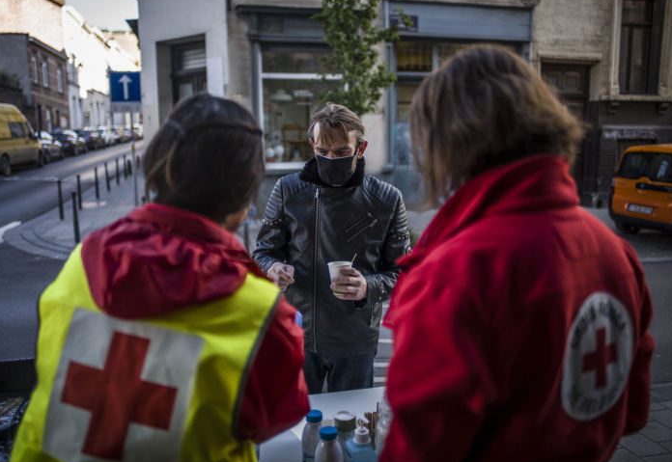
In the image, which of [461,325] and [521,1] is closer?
[461,325]

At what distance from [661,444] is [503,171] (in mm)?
3553

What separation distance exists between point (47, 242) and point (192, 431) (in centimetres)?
1042

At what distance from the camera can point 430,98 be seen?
4.28 feet

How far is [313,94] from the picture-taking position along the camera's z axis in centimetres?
1276

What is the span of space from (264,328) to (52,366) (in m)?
0.49

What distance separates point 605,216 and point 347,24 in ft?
27.7

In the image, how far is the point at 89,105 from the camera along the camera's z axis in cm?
5094

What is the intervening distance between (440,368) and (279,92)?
12.1 metres

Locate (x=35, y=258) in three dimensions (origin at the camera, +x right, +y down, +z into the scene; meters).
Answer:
(-5.05, 0.47, 9.18)

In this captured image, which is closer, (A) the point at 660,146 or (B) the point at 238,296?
(B) the point at 238,296

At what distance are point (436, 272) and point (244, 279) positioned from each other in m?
0.43

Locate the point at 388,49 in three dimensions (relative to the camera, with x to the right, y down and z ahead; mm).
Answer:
(1228, -4244, 13005)

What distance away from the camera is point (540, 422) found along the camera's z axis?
117cm

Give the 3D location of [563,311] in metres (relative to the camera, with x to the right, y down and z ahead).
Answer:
(0.46, 0.16, 1.14)

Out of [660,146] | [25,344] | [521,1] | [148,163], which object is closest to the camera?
[148,163]

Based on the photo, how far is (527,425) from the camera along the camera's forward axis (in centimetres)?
117

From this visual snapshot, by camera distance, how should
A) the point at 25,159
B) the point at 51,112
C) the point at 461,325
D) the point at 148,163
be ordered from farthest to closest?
the point at 51,112, the point at 25,159, the point at 148,163, the point at 461,325

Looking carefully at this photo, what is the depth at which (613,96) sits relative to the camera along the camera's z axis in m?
14.7

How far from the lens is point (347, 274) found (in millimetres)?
2415

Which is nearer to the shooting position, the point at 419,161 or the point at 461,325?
the point at 461,325

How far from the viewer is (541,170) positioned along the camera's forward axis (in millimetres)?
1201

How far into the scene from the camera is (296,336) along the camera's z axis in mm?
1303
